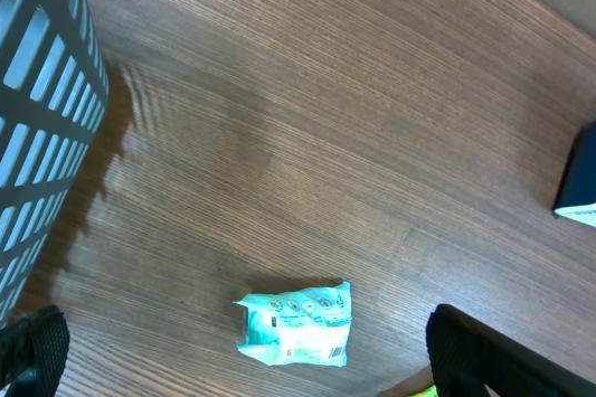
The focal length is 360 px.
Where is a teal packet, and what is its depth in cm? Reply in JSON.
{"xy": [296, 330], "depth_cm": 31.1}
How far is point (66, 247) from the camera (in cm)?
31.7
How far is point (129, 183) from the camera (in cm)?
32.3
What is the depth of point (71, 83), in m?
0.19
